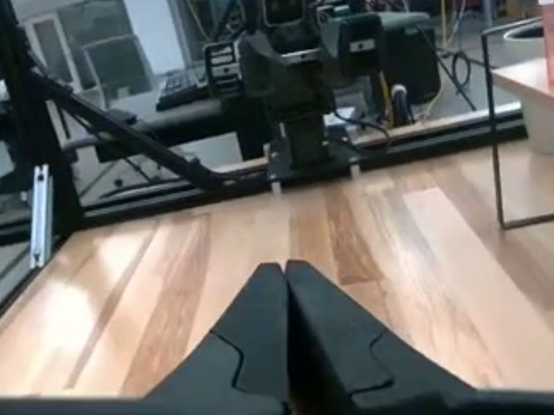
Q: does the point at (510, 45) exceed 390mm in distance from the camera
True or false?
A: true
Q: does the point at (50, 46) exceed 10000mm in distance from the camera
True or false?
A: false
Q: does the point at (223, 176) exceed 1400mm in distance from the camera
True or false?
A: false
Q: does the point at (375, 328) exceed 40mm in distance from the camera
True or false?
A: true
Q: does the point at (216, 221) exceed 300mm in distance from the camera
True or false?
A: true
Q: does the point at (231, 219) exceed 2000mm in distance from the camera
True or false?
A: false
